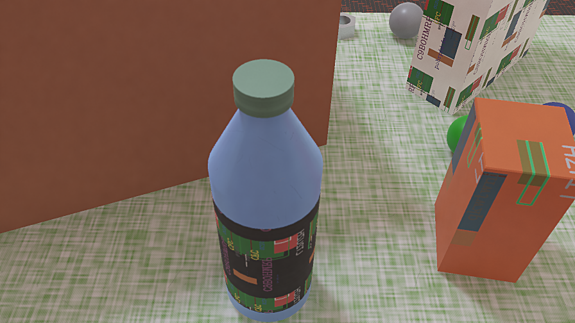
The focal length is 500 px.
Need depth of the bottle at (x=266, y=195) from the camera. 26.2 centimeters
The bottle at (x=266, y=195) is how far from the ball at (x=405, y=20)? 40.4 centimeters
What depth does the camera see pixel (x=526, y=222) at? 33.6 centimeters
